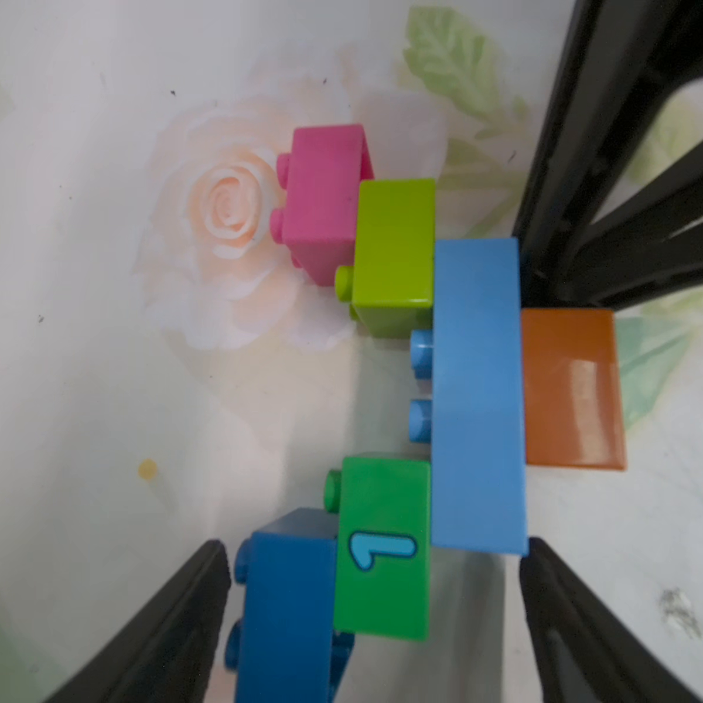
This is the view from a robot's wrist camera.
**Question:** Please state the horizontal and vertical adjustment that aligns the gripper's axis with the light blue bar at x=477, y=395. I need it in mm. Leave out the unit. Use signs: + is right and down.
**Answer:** (21, -39)

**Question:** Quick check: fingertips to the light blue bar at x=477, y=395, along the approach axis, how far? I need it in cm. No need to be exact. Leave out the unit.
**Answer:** 1

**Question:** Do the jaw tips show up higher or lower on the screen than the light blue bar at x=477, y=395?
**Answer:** lower

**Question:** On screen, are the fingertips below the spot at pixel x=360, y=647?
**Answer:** no

